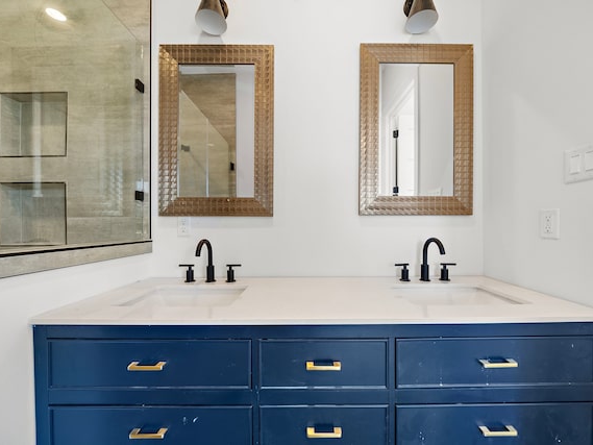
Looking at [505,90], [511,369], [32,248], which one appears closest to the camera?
[511,369]

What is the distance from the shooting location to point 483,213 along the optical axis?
1.46m

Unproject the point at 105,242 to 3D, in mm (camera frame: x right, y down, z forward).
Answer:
(-845, 89, 1326)

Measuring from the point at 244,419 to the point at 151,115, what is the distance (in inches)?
56.8

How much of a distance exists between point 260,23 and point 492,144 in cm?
132

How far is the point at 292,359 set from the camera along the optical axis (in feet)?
2.81

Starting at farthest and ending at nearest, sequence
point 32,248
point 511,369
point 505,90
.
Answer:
point 505,90 > point 32,248 > point 511,369

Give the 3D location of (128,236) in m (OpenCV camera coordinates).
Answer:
(-0.81, 0.07, 1.44)

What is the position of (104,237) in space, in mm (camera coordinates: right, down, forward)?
(-878, 68, 1370)

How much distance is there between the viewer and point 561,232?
101 cm

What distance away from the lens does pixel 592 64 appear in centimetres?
87

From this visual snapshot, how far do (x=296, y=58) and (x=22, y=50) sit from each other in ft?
4.53

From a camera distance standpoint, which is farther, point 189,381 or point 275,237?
point 275,237

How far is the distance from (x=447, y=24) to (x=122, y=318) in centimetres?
195

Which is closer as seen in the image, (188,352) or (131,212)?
(188,352)

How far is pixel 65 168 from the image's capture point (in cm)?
151

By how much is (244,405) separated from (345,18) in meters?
1.75

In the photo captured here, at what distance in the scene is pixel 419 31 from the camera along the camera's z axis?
55.3 inches

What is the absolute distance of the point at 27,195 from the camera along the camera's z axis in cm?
150

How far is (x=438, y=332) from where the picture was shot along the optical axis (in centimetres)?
84

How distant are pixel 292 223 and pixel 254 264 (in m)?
0.29

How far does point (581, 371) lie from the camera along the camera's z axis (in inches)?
32.1

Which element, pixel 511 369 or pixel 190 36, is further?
pixel 190 36
